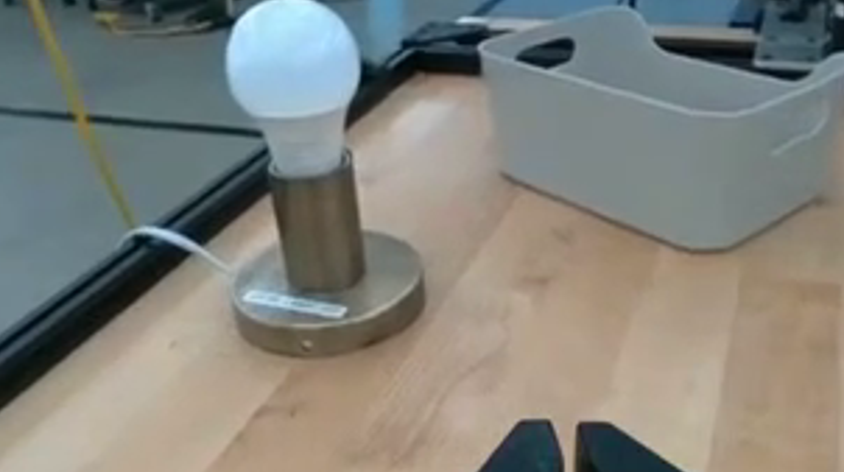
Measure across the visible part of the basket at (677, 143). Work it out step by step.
Actual size: about 20.6 cm
Edges: (491, 95), (831, 164)
Size in pixels = sqrt((831 - 491)^2 + (164 - 95)^2) = 347 px
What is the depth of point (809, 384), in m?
0.40
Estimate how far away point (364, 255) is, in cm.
46.3
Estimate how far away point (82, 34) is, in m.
4.07
